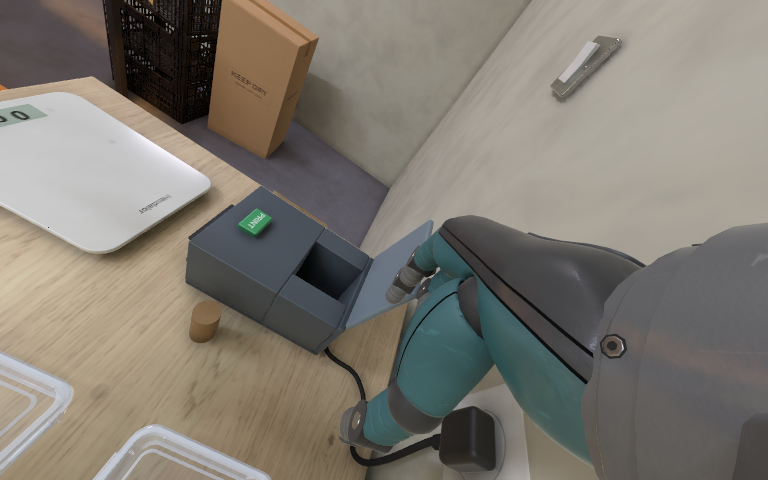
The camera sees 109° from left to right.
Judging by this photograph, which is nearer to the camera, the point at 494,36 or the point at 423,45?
the point at 494,36

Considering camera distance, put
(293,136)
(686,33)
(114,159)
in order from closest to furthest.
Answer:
1. (686,33)
2. (114,159)
3. (293,136)

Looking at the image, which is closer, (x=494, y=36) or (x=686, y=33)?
(x=686, y=33)

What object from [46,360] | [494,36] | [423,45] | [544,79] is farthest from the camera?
[423,45]

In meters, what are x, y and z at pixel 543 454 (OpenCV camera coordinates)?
(0.098, 0.131, 0.169)

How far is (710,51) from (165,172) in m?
0.60

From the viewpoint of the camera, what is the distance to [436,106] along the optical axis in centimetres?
183.6

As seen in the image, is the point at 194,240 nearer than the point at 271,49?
Yes

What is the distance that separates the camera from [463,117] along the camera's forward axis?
1.16 meters

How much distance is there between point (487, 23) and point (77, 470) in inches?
80.93

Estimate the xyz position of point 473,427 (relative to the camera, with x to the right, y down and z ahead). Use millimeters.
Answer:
(63, 132, 194)

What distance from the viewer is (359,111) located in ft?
6.52

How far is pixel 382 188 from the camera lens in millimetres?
2251

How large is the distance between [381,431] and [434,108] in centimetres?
201.4

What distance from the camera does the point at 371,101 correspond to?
1923mm

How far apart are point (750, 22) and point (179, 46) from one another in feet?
5.93

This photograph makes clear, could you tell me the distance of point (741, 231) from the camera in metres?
0.04

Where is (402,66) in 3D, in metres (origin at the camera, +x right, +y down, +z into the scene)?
(0.117, -1.101, 1.745)

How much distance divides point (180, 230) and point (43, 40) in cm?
208.3

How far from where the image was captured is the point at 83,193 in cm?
30.8

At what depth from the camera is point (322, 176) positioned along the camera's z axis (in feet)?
6.36

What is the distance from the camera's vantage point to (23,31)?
1383 millimetres

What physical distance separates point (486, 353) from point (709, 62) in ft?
1.10
